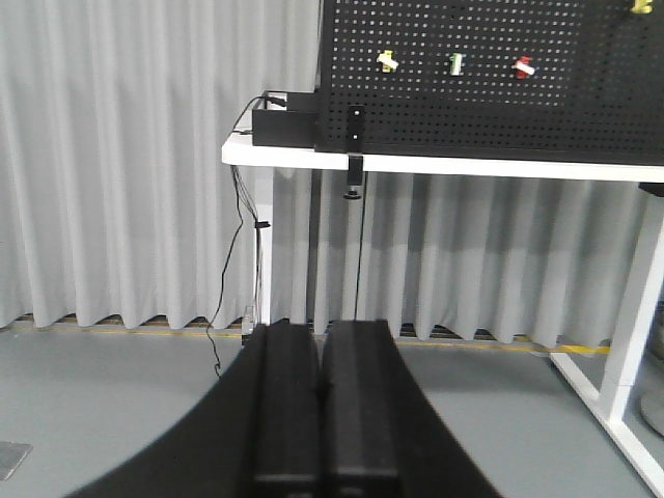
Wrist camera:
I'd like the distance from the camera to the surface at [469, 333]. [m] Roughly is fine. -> around 1.94 metres
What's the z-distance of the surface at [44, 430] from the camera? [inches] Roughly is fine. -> around 55 inches
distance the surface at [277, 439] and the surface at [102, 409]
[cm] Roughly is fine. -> around 163 centimetres
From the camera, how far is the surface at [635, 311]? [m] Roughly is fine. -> around 1.43 metres
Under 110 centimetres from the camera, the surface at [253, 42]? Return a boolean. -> false
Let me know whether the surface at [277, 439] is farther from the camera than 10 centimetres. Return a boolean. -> false
